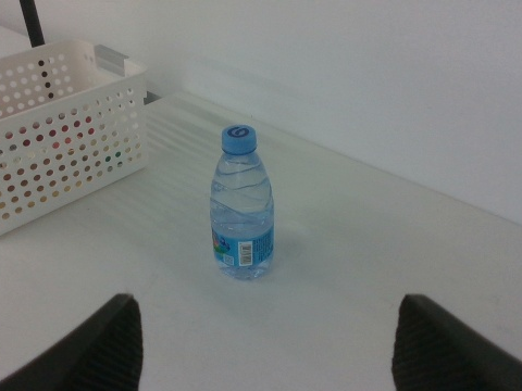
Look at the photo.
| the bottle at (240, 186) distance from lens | 44 cm |
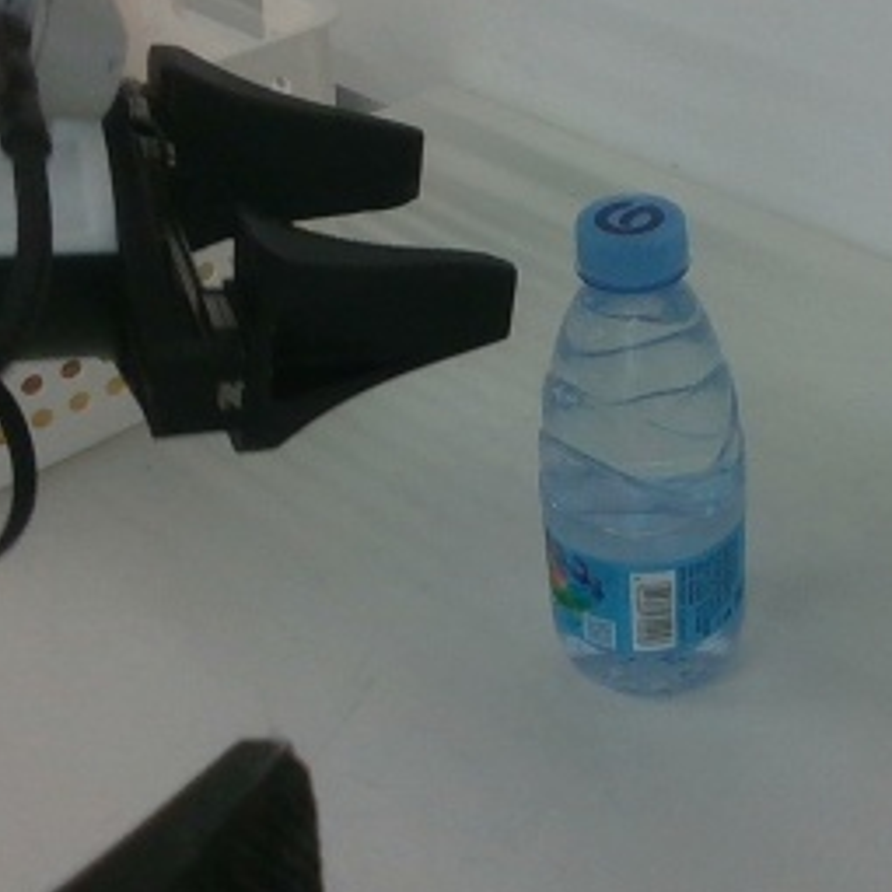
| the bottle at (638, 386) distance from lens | 44 cm |
